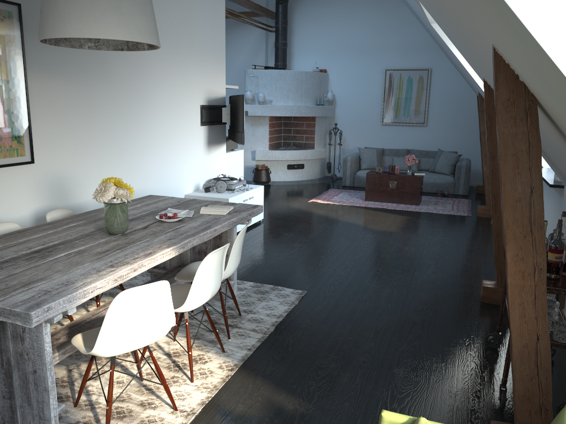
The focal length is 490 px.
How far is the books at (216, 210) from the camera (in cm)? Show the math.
Endpoints: (200, 209), (231, 210)
Actual size ~ 24.5 cm
Apparent size = sqrt((231 - 200)**2 + (210 - 209)**2) = 31 px
Depth = focal length * actual size / apparent size = 490 * 24.5 / 31 = 387.3 cm
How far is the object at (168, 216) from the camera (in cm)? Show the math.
Endpoints: (159, 216), (177, 216)
Actual size ~ 13.5 cm
Apparent size = 177 - 159 = 18 px
Depth = focal length * actual size / apparent size = 490 * 13.5 / 18 = 367.5 cm
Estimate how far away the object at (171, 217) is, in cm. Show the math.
Endpoints: (156, 216), (181, 219)
Actual size ~ 18.9 cm
Apparent size = sqrt((181 - 156)**2 + (219 - 216)**2) = 25 px
Depth = focal length * actual size / apparent size = 490 * 18.9 / 25 = 370.4 cm
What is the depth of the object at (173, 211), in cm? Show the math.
Endpoints: (158, 212), (189, 210)
Actual size ~ 23.3 cm
Apparent size = sqrt((189 - 158)**2 + (212 - 210)**2) = 31 px
Depth = focal length * actual size / apparent size = 490 * 23.3 / 31 = 368.3 cm
